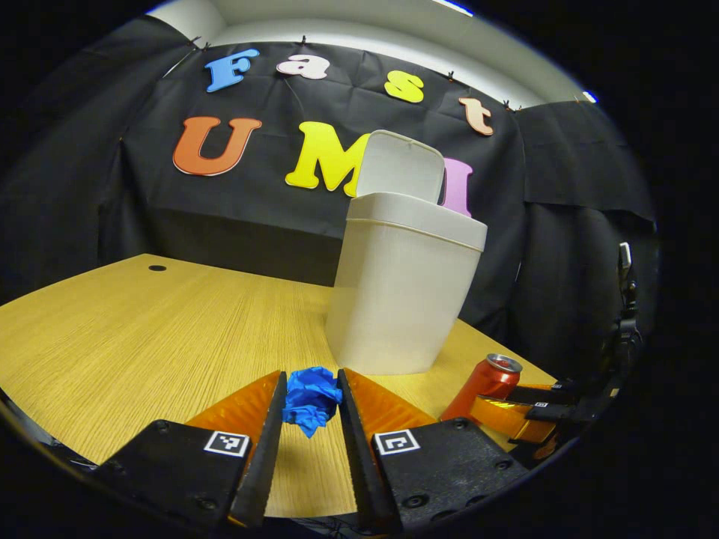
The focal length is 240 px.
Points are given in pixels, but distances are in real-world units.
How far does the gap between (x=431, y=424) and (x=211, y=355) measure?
0.298 metres

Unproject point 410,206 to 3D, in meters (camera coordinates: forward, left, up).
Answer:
(0.269, -0.063, 0.084)

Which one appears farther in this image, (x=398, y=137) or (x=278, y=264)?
(x=278, y=264)

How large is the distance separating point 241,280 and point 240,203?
0.885ft

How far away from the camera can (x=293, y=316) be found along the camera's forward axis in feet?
1.526

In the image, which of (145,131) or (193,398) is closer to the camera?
(193,398)

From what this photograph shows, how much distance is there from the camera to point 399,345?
0.323 m

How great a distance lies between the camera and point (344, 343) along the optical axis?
31.9 centimetres

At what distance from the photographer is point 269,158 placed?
64.2 cm

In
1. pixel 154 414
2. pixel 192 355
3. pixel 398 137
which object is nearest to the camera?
pixel 154 414

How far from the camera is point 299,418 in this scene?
0.098 m

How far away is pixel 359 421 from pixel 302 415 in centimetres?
3.6

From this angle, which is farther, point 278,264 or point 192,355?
point 278,264

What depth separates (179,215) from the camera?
568 millimetres

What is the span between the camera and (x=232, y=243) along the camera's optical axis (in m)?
0.641

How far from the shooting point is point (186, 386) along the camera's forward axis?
0.181 metres

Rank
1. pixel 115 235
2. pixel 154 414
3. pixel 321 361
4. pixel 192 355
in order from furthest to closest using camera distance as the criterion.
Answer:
pixel 115 235 > pixel 321 361 > pixel 192 355 > pixel 154 414

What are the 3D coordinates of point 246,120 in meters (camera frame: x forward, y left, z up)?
(0.593, 0.350, 0.588)

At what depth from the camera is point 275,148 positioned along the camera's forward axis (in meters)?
0.642

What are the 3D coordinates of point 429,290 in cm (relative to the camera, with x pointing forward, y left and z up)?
(30.5, -9.3, -3.0)

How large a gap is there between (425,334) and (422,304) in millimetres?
59

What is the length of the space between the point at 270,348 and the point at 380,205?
0.278 metres

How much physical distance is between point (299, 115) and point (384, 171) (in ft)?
1.670
